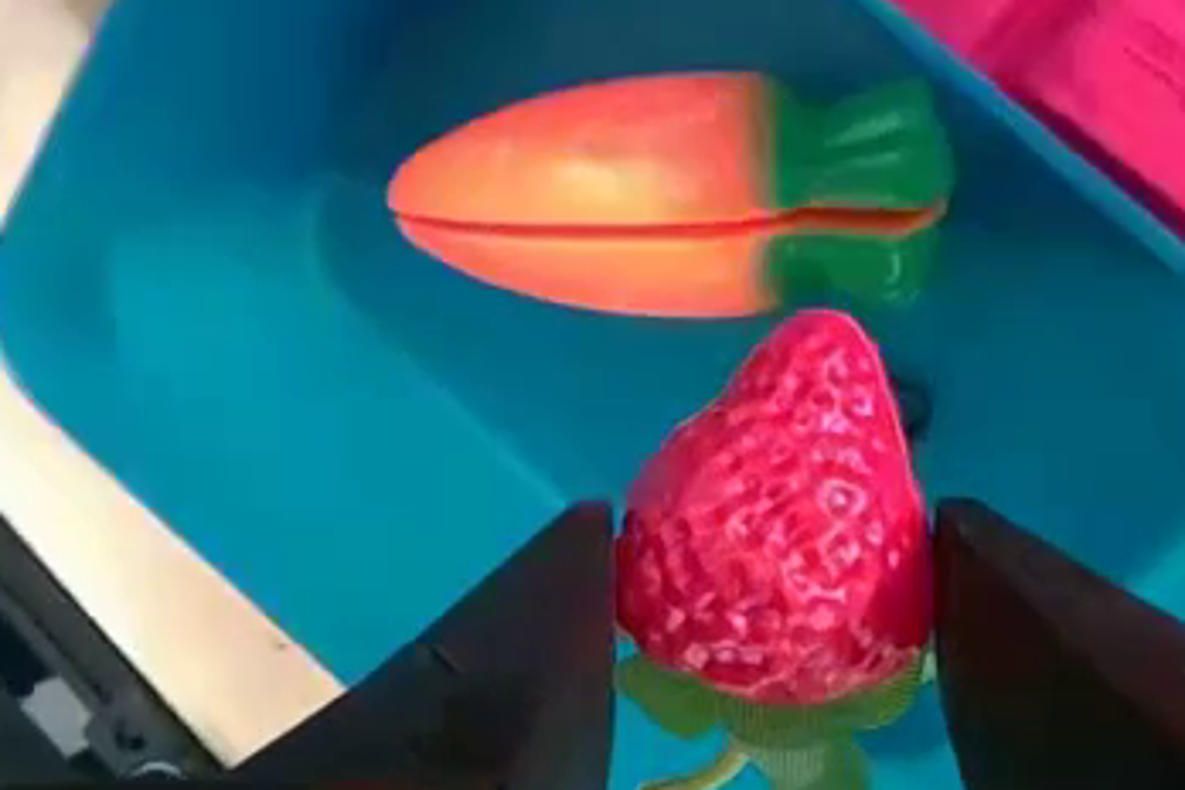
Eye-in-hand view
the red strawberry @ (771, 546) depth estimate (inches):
3.7
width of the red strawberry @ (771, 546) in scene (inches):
1.0
